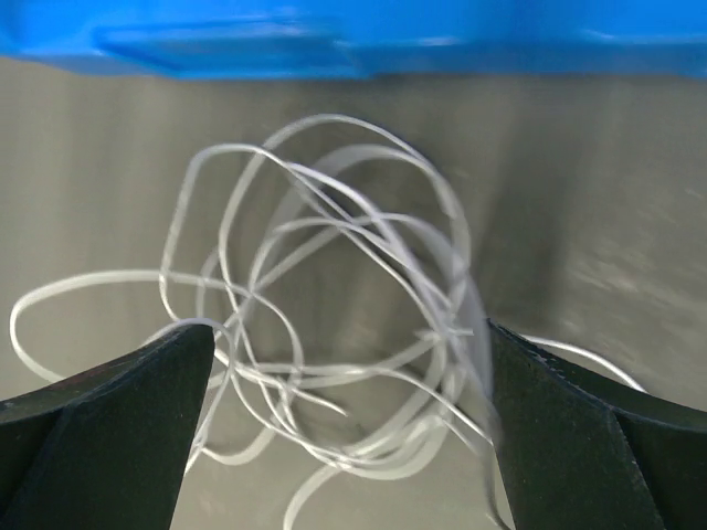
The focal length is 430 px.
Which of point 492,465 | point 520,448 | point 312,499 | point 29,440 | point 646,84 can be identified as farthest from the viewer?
point 312,499

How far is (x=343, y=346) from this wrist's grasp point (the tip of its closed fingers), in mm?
31

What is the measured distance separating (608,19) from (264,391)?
175 millimetres

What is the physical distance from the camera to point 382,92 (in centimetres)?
15.4

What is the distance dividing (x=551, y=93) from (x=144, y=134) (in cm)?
16.2

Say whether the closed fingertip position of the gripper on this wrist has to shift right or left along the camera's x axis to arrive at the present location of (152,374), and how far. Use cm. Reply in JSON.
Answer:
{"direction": "left", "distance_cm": 4.4}

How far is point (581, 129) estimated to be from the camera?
13.8 cm

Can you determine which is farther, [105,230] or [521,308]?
[105,230]

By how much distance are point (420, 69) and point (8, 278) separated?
0.236 m

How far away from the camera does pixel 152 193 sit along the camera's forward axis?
19.0 cm

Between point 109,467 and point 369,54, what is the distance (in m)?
0.109

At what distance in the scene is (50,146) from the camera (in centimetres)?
20.2

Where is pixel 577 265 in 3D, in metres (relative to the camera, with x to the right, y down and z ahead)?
(0.076, -0.001, 0.146)

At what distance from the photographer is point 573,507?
0.275ft

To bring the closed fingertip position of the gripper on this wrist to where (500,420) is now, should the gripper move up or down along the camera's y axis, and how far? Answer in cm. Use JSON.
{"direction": "down", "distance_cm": 2.3}

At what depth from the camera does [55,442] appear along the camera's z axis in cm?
6.9

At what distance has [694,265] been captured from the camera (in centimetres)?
13.6

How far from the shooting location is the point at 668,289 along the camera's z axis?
13.9 cm

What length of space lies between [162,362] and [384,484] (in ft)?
0.391

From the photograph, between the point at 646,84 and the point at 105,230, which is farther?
the point at 105,230

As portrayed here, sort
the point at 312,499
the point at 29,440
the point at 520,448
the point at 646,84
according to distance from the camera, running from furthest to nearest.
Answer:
the point at 312,499
the point at 646,84
the point at 520,448
the point at 29,440

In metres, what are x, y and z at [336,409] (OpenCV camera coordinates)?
(-0.007, 0.060, 0.184)

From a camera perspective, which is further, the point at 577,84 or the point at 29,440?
the point at 577,84

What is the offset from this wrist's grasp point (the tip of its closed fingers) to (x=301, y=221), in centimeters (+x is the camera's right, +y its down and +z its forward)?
(-1.7, -3.9, 2.3)

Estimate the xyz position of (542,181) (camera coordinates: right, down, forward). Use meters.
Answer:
(0.063, -0.029, 0.144)

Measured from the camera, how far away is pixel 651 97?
0.429ft

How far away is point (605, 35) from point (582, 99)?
0.185ft
